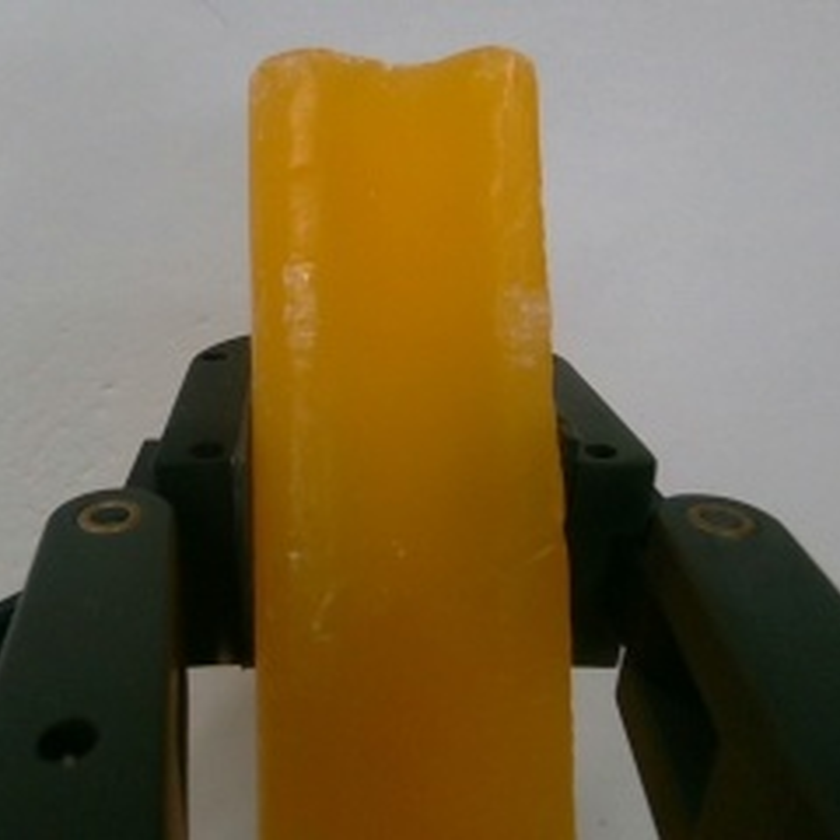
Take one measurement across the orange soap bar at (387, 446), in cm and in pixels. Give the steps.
Physical size ≈ 3.2 cm
Endpoints: (255, 450), (556, 443)
Size in the image = √((556 − 255)² + (450 − 443)²) = 301 px
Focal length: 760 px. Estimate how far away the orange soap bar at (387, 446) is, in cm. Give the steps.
Distance from the camera = focal length × physical size ÷ size in the image = 760 × 3.2 ÷ 301 = 8.1 cm
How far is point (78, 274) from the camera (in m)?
0.161
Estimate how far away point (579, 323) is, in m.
0.164
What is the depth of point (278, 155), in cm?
8.5
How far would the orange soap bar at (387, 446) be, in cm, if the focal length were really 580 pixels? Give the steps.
Distance from the camera = focal length × physical size ÷ size in the image = 580 × 3.2 ÷ 301 = 6.2 cm
